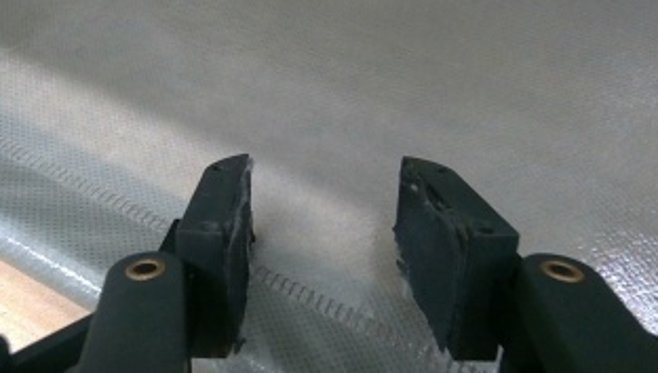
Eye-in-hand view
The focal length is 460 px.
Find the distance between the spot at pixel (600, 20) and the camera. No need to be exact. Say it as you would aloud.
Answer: Sixteen centimetres
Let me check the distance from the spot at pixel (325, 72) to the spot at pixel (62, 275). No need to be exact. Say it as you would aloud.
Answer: Nine centimetres
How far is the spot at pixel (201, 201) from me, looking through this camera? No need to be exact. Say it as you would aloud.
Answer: Seven centimetres
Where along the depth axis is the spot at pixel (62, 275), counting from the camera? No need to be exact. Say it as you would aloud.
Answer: Ten centimetres
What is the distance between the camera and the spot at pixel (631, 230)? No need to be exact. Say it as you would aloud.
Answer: Ten centimetres
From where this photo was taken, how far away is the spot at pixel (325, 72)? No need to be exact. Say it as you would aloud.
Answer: Fourteen centimetres
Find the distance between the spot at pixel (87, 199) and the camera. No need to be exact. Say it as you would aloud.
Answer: Ten centimetres
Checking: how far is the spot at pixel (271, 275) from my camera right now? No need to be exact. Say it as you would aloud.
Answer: Ten centimetres
